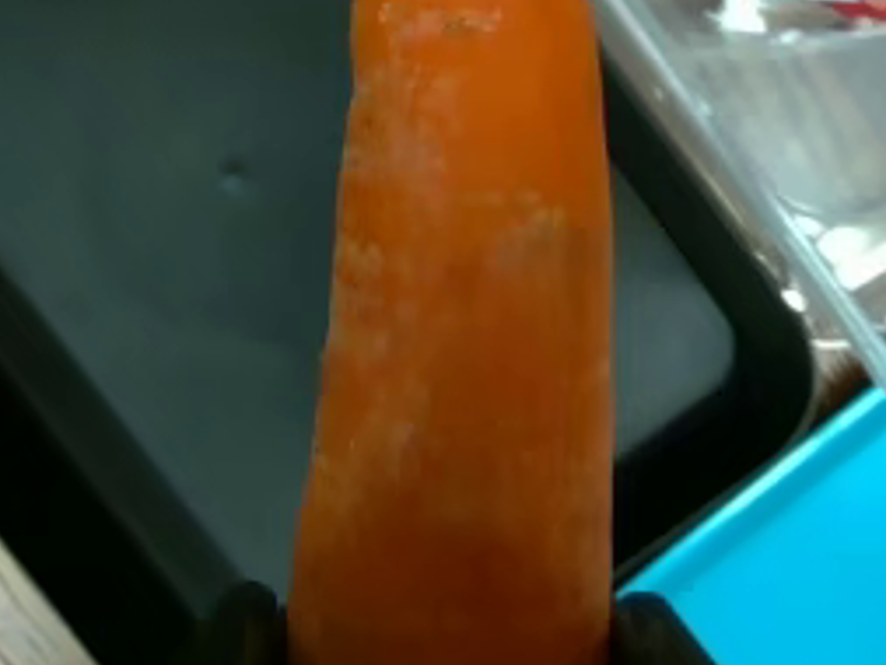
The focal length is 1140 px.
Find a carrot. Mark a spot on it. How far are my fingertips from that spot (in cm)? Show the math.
Where the fingertips would meet: pixel (432, 646), depth: about 9.5 cm
Carrot: pixel (453, 554), depth: about 8.2 cm
Forward = object depth - fingertip depth = 8.2 - 9.5 = -1.3 cm
Right of the fingertips: about 0.2 cm
Down from the fingertips: about -1.1 cm
Total distance = sqrt(forward^2 + right^2 + down^2) = sqrt((-1.3)^2 + 0.2^2 + (-1.1)^2) = 1.7 cm
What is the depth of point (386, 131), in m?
0.09
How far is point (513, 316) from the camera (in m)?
0.09
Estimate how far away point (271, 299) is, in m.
0.31
